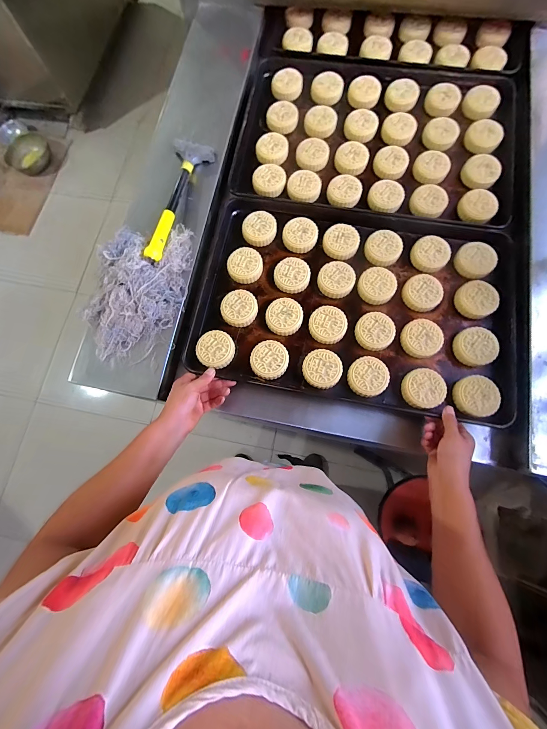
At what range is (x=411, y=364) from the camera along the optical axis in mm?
564

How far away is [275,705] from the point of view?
0.173 meters

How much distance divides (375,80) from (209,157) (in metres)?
0.431

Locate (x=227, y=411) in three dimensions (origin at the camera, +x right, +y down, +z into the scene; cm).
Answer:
(-9.1, 9.3, 58.5)

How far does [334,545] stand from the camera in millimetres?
279

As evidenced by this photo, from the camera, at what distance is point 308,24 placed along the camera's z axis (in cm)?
77.0

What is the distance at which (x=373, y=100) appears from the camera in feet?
2.284

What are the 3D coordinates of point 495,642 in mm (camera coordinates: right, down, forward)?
(238, 299, 319)

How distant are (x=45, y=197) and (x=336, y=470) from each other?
7.418ft

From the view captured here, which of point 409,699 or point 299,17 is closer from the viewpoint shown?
point 409,699

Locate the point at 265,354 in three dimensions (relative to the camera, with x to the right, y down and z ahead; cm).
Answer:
(-1.4, -1.9, 55.6)

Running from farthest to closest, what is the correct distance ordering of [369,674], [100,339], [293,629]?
[100,339] > [293,629] > [369,674]

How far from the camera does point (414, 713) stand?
177 millimetres

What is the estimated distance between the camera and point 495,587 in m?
0.358

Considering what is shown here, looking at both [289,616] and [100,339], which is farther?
[100,339]

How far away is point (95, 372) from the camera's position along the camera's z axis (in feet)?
1.857

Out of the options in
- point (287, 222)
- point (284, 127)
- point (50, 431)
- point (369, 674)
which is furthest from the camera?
point (50, 431)

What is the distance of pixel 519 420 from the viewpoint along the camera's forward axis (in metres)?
0.517

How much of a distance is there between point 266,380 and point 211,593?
1.216ft

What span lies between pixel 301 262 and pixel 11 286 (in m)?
1.738

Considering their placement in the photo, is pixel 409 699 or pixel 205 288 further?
pixel 205 288

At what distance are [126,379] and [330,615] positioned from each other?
19.43 inches

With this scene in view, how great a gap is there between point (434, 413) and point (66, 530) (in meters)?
0.562
